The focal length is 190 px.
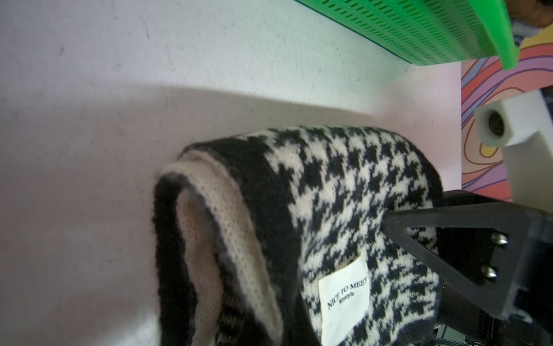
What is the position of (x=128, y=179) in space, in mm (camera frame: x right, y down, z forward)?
(-71, 4, 92)

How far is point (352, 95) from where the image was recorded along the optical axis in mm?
194

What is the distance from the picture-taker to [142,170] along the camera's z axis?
0.095m

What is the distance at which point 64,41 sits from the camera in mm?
78

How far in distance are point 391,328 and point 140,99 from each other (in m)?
0.249

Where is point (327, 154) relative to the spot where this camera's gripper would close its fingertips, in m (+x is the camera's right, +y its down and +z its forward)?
(0.029, -0.059, 0.017)

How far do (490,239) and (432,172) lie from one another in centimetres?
6.2

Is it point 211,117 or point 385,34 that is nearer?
point 211,117

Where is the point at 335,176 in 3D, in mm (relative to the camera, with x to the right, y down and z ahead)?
(35, 3, 114)

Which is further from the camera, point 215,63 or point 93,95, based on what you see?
point 215,63

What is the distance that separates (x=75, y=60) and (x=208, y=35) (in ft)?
0.201

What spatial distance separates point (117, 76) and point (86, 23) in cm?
2.1

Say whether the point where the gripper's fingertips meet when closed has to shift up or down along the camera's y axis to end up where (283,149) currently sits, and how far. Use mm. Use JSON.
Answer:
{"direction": "up", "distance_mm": 59}

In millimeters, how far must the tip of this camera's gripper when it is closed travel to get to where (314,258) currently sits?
27

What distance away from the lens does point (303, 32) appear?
0.154 meters

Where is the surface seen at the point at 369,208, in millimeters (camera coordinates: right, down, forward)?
(70, 27, 146)

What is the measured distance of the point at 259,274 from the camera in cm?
6.6

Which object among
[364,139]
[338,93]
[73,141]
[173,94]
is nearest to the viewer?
[73,141]

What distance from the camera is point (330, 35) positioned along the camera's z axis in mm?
173

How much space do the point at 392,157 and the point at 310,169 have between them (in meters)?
0.100

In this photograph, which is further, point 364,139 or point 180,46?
point 364,139

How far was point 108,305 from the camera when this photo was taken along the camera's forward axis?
0.090 meters

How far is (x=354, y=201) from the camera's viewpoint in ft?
0.433

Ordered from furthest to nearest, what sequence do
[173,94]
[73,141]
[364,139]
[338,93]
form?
[338,93] > [364,139] > [173,94] > [73,141]

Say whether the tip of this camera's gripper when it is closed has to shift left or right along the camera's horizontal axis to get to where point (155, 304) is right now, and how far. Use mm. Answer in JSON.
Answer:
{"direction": "left", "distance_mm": 64}

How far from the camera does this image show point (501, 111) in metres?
0.158
